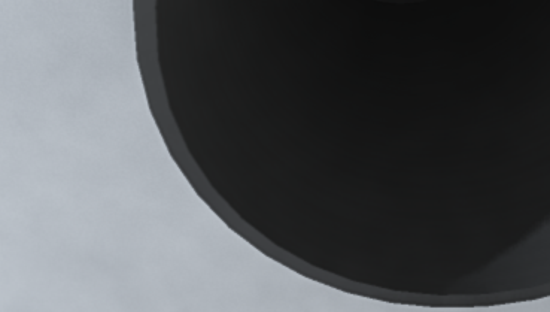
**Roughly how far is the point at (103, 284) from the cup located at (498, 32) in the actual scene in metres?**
0.186 m

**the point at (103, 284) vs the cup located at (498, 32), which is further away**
the point at (103, 284)

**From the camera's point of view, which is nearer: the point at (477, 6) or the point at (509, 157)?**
the point at (509, 157)

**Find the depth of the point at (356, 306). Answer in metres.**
0.260 m

